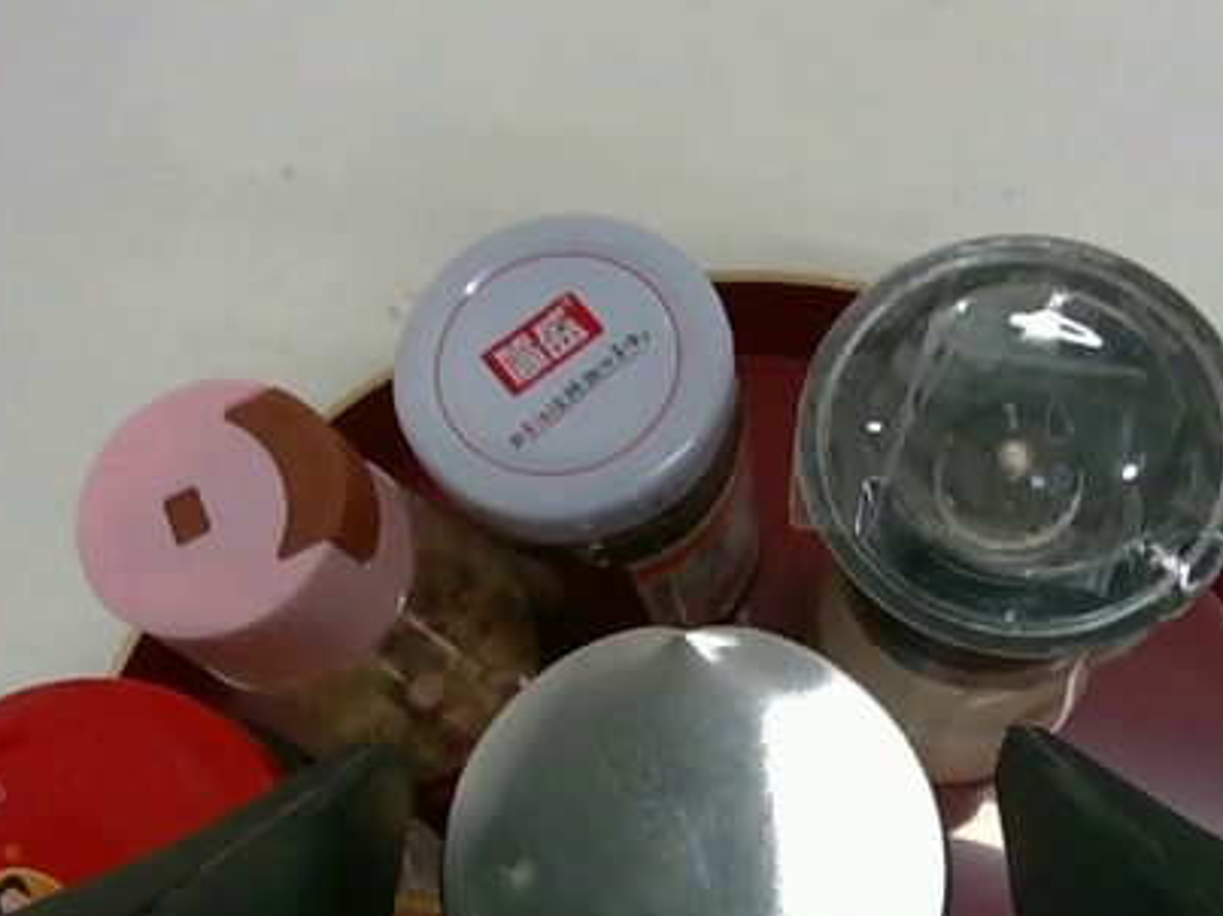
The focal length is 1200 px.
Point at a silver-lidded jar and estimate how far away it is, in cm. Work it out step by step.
Position in the image: (693, 884)
Opposite edges: (444, 884), (948, 884)
Size in pixels = 948 - 444 = 504 px
Physical size ~ 5.6 cm
Depth = focal length * physical size / size in pixels = 1200 * 5.6 / 504 = 13.3 cm
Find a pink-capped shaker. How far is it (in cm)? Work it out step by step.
Position in the image: (241, 532)
Opposite edges: (227, 680), (383, 474)
Size in pixels = sqrt((383 - 227)**2 + (680 - 474)**2) = 258 px
Physical size ~ 4.4 cm
Depth = focal length * physical size / size in pixels = 1200 * 4.4 / 258 = 20.5 cm
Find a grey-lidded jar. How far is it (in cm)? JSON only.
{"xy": [565, 368], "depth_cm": 21.2}
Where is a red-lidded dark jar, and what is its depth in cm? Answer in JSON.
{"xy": [22, 826], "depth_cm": 15.4}
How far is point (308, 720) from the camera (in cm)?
22.8
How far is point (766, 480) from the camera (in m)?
0.307
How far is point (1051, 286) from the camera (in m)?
0.169
